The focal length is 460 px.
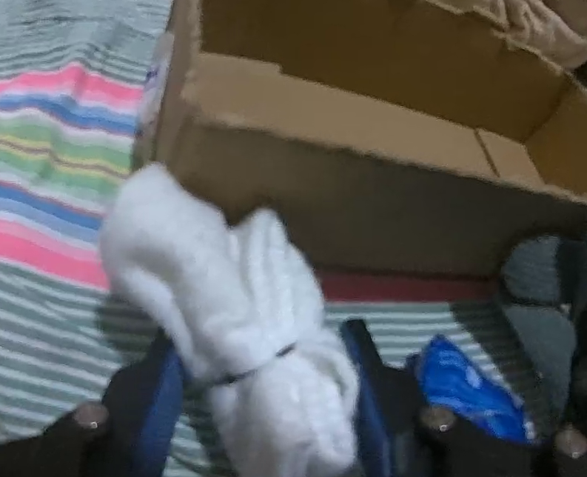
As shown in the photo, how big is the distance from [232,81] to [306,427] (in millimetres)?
159

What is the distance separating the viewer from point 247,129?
9.9 cm

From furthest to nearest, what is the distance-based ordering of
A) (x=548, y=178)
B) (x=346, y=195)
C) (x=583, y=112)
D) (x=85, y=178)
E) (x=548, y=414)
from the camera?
(x=548, y=178)
(x=583, y=112)
(x=548, y=414)
(x=85, y=178)
(x=346, y=195)

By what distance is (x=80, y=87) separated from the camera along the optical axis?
17.1cm

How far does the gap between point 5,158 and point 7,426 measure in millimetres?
96

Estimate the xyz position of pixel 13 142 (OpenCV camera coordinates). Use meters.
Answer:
(-0.105, -0.036, 0.145)

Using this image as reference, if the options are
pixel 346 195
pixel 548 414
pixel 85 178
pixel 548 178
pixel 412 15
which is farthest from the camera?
pixel 548 178

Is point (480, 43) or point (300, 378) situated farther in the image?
point (480, 43)

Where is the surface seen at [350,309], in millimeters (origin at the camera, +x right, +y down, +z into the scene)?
(22, 27, 169)

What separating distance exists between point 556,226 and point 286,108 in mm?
131

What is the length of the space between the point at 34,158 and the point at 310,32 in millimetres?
138

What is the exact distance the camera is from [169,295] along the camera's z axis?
104 mm

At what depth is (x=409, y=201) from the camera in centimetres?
12.9

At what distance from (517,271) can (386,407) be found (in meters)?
0.119

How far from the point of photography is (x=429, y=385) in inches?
5.34

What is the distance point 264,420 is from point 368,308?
0.087 m

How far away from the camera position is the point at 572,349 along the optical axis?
6.52 inches

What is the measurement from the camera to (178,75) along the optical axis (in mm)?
112

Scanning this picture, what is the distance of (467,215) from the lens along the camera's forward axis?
0.462 feet

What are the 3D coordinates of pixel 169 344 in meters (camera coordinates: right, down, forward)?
(-0.029, 0.026, 0.104)

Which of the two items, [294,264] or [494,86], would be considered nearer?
[294,264]

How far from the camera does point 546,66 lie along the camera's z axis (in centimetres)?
24.0

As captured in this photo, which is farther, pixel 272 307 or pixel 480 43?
pixel 480 43
